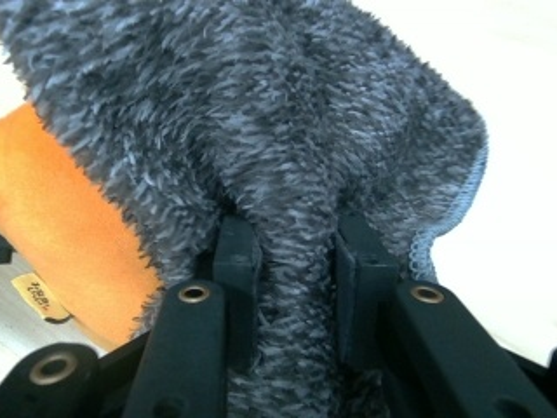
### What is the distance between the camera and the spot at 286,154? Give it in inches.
I'd estimate 3.5 inches.

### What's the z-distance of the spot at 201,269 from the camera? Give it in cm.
About 8.5 centimetres from the camera.

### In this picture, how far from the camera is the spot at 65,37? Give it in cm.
I'd estimate 7.1 centimetres.

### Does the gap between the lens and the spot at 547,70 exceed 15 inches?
no

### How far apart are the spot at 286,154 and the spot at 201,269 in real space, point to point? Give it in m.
I'd say 0.033 metres.

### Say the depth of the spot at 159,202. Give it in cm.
Looks like 8.2 centimetres.

